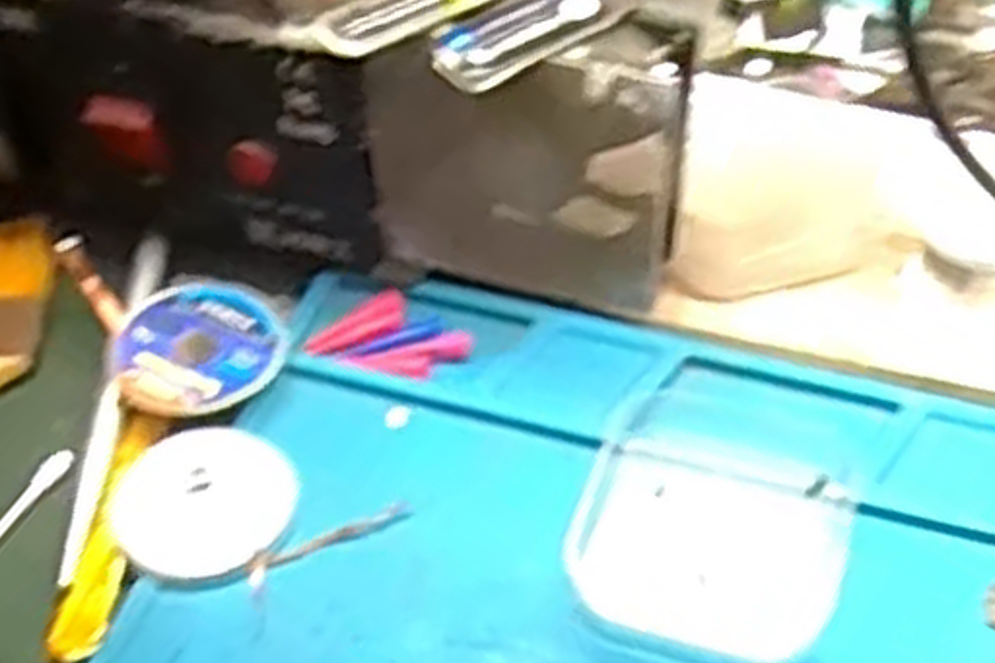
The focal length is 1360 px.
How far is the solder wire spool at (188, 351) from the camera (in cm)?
36.8
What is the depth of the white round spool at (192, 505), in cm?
33.9
